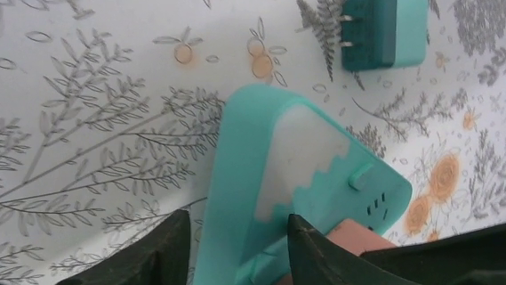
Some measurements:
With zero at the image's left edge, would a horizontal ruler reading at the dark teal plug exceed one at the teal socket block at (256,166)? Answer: yes
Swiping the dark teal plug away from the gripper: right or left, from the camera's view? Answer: right
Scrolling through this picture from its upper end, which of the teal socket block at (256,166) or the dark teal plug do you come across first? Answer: the dark teal plug
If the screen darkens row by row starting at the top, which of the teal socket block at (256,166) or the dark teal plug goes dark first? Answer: the dark teal plug
